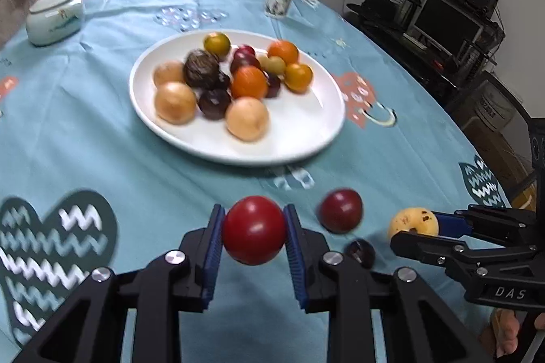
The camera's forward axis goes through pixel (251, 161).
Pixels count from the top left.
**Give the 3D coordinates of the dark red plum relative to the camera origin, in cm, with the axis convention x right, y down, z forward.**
(7.1, 5.6, 18.8)

